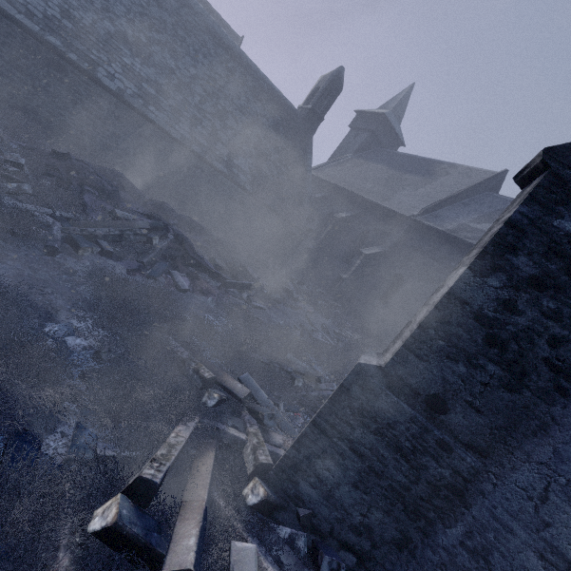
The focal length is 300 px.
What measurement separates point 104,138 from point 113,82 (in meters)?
2.05

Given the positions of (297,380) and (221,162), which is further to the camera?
(221,162)

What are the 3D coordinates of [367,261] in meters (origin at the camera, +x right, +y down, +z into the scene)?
(4.90, -1.43, 18.16)

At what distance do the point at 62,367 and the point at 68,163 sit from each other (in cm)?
714

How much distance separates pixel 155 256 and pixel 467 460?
7.35m

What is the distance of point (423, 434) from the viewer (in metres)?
2.89

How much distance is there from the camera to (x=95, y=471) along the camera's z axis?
8.56ft

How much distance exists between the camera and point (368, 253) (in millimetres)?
17892

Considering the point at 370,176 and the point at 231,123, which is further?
the point at 370,176

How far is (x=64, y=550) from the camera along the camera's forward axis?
6.86 feet

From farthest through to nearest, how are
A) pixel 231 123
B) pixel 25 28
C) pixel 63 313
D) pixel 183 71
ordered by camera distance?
pixel 231 123 > pixel 183 71 > pixel 25 28 > pixel 63 313

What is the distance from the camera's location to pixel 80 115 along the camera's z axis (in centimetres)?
1136

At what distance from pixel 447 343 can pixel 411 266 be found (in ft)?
50.9

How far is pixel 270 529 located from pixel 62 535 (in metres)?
1.94

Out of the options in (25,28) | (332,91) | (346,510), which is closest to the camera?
(346,510)

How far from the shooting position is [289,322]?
10898 millimetres

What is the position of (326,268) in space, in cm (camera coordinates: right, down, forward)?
(290, -122, 2147)

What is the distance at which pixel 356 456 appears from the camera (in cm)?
308

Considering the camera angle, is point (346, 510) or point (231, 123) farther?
point (231, 123)

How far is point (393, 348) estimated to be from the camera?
3.19 metres

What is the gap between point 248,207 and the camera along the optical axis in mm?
15909

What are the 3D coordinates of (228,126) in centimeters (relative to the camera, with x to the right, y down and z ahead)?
(-288, -805, 1532)

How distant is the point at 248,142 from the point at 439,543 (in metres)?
17.1
